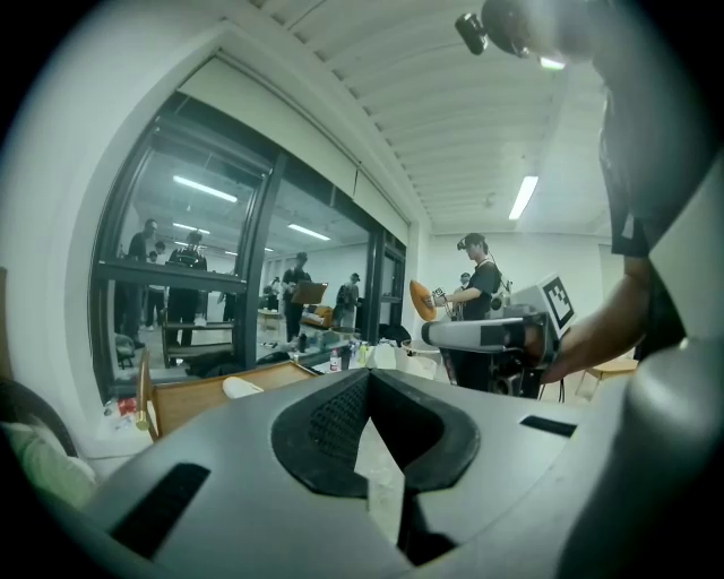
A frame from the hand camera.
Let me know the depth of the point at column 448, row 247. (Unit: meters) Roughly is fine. 3.7 meters
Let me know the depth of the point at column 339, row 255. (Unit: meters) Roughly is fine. 2.1 meters
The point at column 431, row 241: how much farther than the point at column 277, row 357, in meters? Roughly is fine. 2.5 meters
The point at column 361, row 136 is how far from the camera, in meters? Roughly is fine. 1.4 meters
